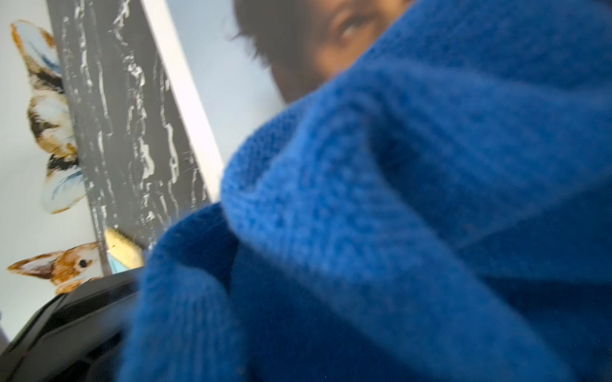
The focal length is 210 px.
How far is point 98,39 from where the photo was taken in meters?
0.238

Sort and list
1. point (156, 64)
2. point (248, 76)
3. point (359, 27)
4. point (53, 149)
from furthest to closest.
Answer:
point (53, 149) > point (156, 64) > point (248, 76) > point (359, 27)

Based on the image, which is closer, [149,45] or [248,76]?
[248,76]

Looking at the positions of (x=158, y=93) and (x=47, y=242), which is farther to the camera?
(x=47, y=242)

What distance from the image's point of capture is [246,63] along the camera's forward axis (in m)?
0.113

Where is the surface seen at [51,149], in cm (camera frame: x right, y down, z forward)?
(-53.8, -8.6, 46.2)

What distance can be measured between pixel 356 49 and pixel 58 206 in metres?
0.686

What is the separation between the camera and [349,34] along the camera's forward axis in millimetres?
85

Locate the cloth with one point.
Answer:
[397,198]

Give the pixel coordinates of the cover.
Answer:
[224, 72]

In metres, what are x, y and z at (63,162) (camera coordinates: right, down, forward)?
(-0.522, -0.061, 0.472)

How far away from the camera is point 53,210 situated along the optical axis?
1.546 ft

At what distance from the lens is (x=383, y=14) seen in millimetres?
78

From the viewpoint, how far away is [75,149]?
478 millimetres

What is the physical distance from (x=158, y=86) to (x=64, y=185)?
49.9 cm

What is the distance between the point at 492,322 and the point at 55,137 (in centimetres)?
72.7

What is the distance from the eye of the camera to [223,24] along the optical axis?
0.377 feet

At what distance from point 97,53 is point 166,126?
16.0 cm

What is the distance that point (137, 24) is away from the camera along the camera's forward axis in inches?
7.28
